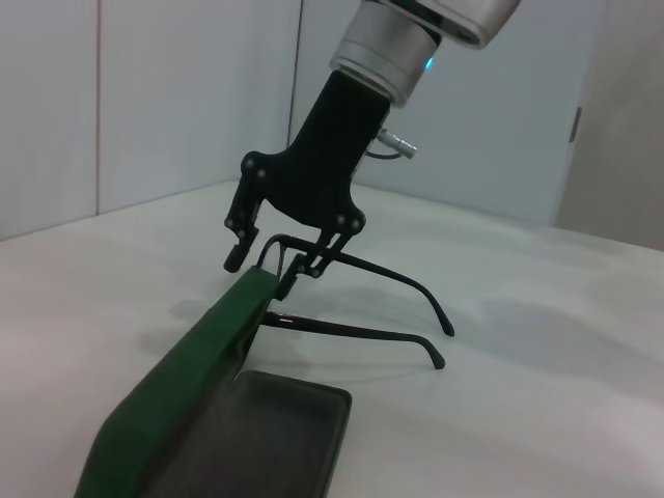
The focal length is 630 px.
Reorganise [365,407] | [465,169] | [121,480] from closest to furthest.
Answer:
1. [121,480]
2. [365,407]
3. [465,169]

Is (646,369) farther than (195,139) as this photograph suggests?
No

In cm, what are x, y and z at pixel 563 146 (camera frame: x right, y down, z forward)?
(30.2, -13.3, 80.6)

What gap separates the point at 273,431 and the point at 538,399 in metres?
0.179

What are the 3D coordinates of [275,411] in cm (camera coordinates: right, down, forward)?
(-2.6, 8.4, 33.2)

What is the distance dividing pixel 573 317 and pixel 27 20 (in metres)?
0.494

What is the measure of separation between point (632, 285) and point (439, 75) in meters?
0.362

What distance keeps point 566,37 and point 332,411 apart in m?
0.622

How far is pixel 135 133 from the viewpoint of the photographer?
626mm

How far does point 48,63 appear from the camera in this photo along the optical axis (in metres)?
0.512

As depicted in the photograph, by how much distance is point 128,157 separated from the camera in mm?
626

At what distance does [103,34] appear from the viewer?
554 mm

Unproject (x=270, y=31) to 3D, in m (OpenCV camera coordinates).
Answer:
(-0.070, -0.281, 0.809)

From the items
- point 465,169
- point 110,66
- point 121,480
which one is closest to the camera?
point 121,480

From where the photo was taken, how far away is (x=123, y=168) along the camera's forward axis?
624mm

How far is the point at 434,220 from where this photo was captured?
77.9 cm

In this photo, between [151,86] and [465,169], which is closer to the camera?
[151,86]

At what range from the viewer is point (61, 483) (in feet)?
0.912

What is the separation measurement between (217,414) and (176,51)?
0.445 meters

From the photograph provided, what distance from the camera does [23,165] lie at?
20.37 inches

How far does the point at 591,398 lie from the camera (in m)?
0.408

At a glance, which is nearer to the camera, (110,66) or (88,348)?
(88,348)

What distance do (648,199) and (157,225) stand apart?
4.706 feet
